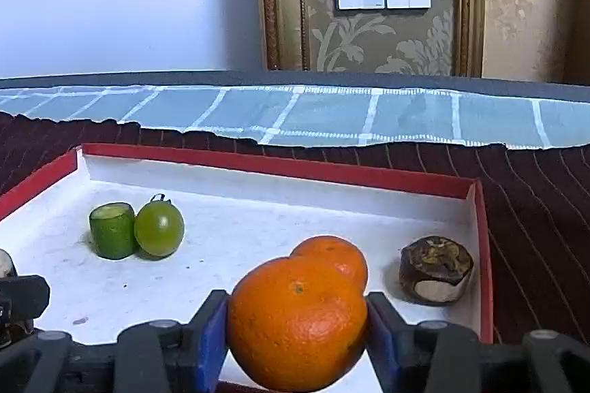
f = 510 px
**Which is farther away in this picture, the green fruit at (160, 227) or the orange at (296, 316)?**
the green fruit

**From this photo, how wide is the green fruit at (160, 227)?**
0.033 meters

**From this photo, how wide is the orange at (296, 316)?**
0.035 meters

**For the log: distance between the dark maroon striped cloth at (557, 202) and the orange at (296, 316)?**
0.299 meters

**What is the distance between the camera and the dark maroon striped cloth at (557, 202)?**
0.346 meters

